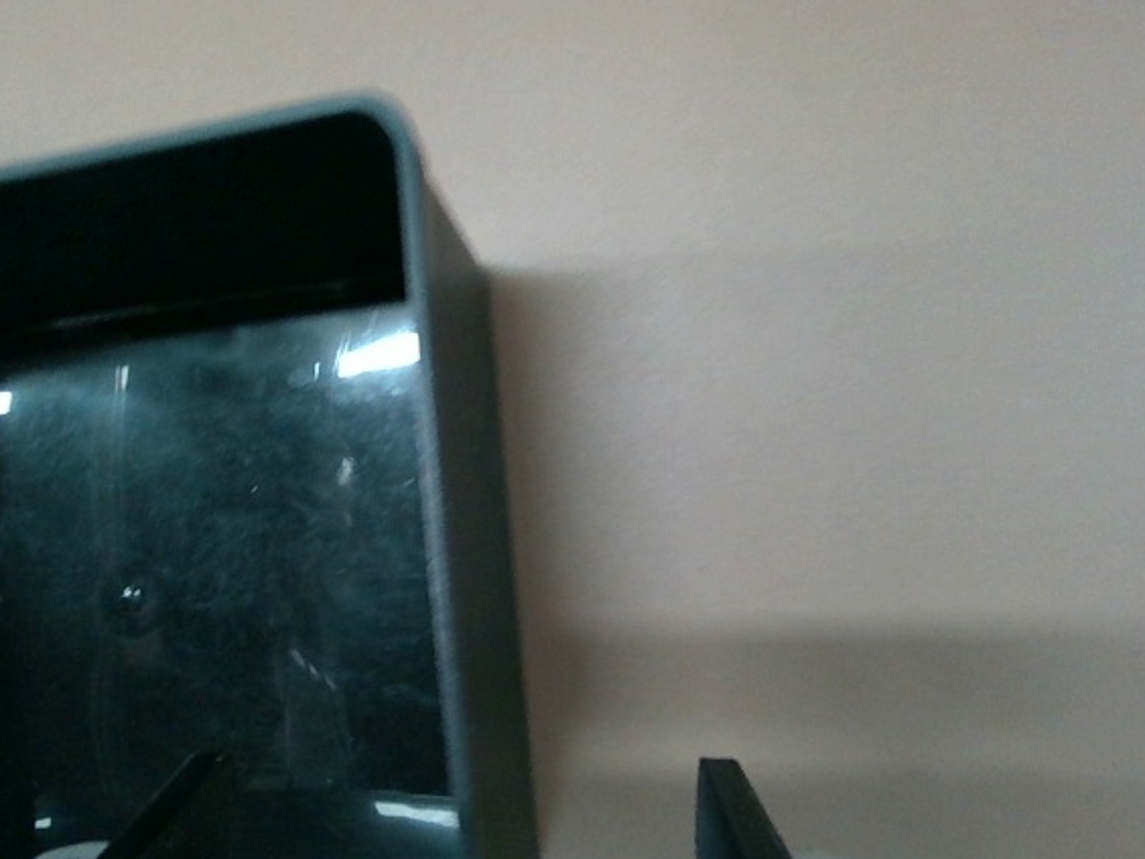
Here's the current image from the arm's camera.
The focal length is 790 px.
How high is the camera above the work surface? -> approx. 0.262m
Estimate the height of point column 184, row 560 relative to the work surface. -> approx. 0.000m
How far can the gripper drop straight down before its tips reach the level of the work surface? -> approx. 0.104m
